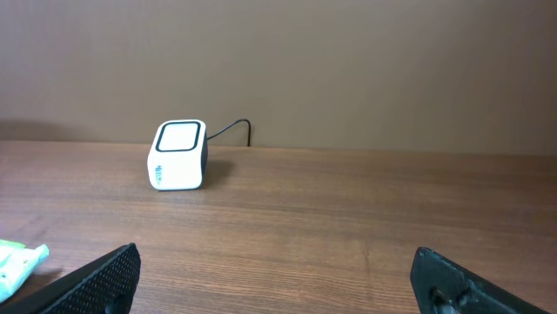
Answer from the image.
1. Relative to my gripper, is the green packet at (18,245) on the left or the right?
left
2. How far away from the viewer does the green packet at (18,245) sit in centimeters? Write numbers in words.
thirty-two centimetres
